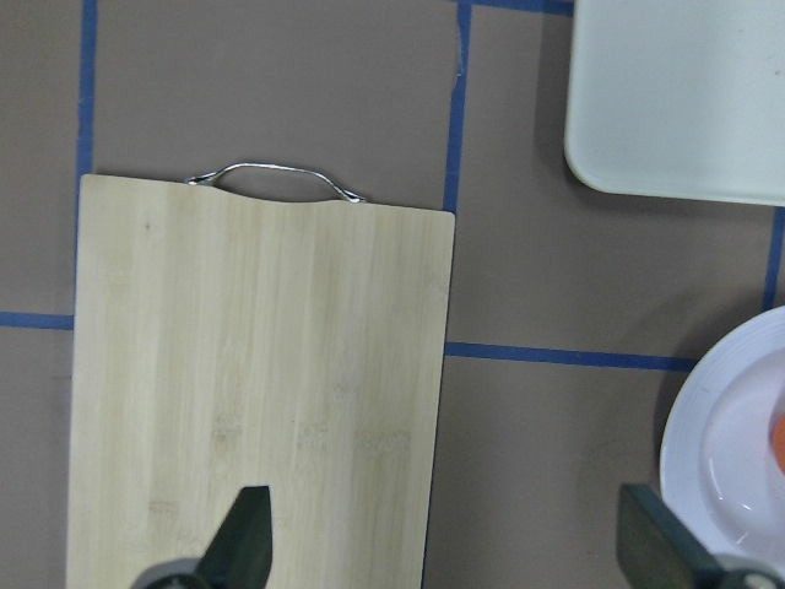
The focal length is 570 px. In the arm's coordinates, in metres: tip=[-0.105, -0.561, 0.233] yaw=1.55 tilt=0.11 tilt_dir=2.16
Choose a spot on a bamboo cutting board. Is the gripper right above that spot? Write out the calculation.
Bamboo cutting board: pixel (260, 344)
Going straight down, the gripper lands at: (386, 365)
Gap right in the image ≈ -0.084 m
Gap up in the image ≈ 0.018 m
Image right, in the arm's axes = (cos(yaw), sin(yaw)) = (cos(1.55), sin(1.55)) = (0.021, 1.000)
Image up, in the arm's axes = (-sin(yaw), cos(yaw)) = (-1.000, 0.021)
Move = gap right × image right + gap up × image up = -0.084 × (0.021, 1.000) + 0.018 × (-1.000, 0.021) = (-0.020, -0.084) m
Target = tip + move = (-0.105, -0.561) + (-0.020, -0.084) = (-0.125, -0.645) m
Length of the move = √((-0.020)² + (-0.084)²) = 0.086 m
Lined up (within 0.02 m)? 0.086 ≥ 0.02, so no
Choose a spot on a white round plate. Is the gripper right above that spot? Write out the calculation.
White round plate: pixel (720, 475)
Going straight down, the gripper lands at: (386, 365)
Gap right in the image ≈ 0.241 m
Gap up in the image ≈ -0.090 m
Image right, in the arm's axes = (cos(yaw), sin(yaw)) = (cos(1.55), sin(1.55)) = (0.021, 1.000)
Image up, in the arm's axes = (-sin(yaw), cos(yaw)) = (-1.000, 0.021)
Move = gap right × image right + gap up × image up = 0.241 × (0.021, 1.000) + (-0.090) × (-1.000, 0.021) = (0.095, 0.239) m
Target = tip + move = (-0.105, -0.561) + (0.095, 0.239) = (-0.010, -0.322) m
Length of the move = √(0.095² + 0.239²) = 0.257 m
Lined up (within 0.02 m)? 0.257 ≥ 0.02, so no
